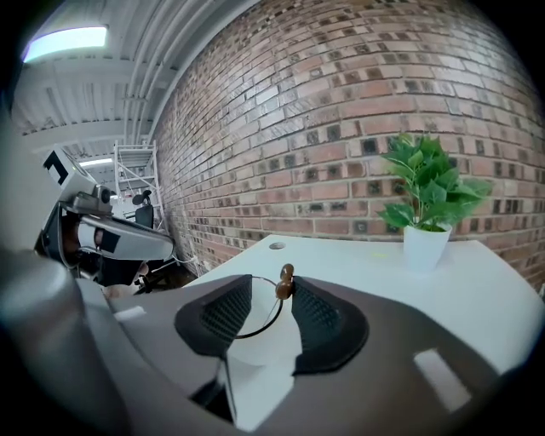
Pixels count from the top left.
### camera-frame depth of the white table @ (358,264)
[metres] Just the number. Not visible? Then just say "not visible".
0.265

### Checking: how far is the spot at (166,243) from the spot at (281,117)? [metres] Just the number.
0.505

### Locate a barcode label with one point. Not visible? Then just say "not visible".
not visible

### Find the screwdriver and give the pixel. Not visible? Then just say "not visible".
not visible

